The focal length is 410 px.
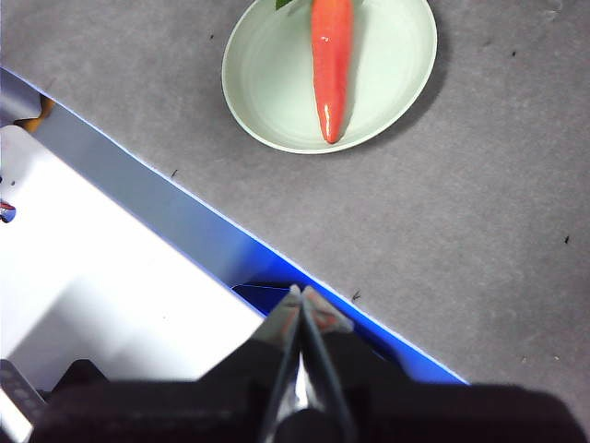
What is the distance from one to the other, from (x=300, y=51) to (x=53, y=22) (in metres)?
0.339

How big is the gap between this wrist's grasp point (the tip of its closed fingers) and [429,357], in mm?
220

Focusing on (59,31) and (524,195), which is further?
(59,31)

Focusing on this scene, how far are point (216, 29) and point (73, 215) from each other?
0.813ft

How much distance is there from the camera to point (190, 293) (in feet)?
1.236

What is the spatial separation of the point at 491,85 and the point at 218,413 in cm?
37.2

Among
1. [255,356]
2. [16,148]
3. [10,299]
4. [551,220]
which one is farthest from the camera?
[16,148]

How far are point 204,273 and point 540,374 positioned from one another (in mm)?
277

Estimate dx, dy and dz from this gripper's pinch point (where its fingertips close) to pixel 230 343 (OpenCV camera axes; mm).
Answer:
(-61, 80, 222)

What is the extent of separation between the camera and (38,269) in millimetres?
429

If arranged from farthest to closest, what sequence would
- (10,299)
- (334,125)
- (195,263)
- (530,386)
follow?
1. (10,299)
2. (195,263)
3. (334,125)
4. (530,386)

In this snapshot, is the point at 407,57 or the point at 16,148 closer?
the point at 407,57

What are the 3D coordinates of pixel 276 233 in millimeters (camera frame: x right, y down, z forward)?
(-24, 12, 371)

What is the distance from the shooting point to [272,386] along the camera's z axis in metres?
0.079

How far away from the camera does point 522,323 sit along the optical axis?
30.2 centimetres

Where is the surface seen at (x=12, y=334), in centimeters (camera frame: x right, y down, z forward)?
(-29.0, 11.5, 41.6)

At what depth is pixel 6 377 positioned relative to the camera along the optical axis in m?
0.363

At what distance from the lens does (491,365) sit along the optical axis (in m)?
0.300

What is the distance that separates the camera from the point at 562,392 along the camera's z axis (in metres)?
0.284

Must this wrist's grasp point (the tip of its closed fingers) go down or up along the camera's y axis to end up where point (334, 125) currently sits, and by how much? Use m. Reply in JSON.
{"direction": "up", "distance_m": 0.109}

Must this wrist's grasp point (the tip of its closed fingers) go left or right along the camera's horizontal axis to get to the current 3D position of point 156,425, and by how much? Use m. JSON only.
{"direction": "left", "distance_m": 0.018}

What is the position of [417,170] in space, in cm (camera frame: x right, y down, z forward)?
(9.7, -4.2, 35.2)

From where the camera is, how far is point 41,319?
0.412 m

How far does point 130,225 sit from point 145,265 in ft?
0.153

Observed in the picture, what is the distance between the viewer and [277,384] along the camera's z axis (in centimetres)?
8.3

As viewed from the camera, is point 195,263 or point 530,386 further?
point 195,263

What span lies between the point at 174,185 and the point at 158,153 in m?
0.036
